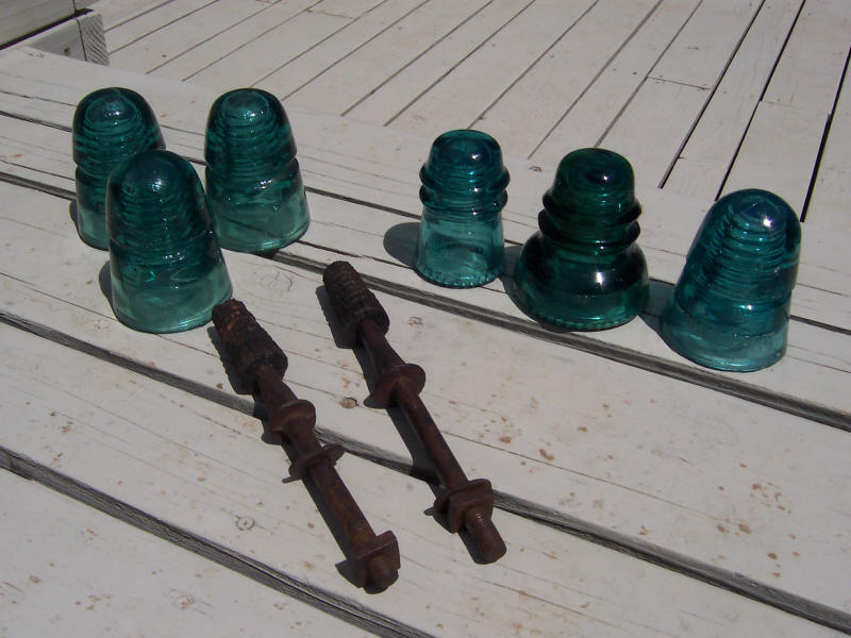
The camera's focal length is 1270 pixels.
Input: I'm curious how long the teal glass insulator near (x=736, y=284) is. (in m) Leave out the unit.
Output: 0.103
